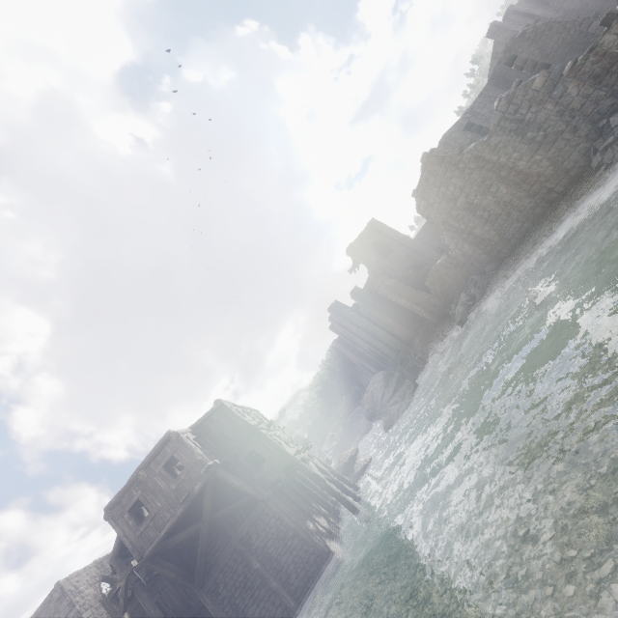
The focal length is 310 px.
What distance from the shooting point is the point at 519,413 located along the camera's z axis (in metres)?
8.45

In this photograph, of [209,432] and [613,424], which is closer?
[613,424]

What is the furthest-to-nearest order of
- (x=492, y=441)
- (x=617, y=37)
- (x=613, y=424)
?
(x=617, y=37) > (x=492, y=441) > (x=613, y=424)

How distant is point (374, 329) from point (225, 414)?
93.6ft

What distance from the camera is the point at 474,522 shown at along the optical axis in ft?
23.3

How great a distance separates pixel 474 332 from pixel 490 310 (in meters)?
1.69

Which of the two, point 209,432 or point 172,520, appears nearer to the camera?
point 172,520

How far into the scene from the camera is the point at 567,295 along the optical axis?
10.4 metres

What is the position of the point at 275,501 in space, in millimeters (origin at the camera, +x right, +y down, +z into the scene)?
(-1727, 9985, 16016)

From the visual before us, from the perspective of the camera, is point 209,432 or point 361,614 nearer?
point 361,614

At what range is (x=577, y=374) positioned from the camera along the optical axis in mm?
7098

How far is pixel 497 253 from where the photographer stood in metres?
19.8

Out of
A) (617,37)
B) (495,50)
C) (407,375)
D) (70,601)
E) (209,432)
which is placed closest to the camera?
(617,37)

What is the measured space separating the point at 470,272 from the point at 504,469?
18.1m

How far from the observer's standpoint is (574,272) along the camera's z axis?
10875 millimetres

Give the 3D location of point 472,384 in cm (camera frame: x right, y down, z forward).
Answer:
(742, 343, 1400)

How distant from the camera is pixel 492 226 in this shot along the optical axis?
18.6 metres

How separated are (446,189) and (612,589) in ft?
62.1

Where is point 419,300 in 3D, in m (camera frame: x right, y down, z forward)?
(10.64, -0.79, 29.73)

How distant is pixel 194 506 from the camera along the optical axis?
633 inches

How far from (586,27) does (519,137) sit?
16825 millimetres

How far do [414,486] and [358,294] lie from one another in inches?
1017

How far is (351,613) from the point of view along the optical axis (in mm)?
9672
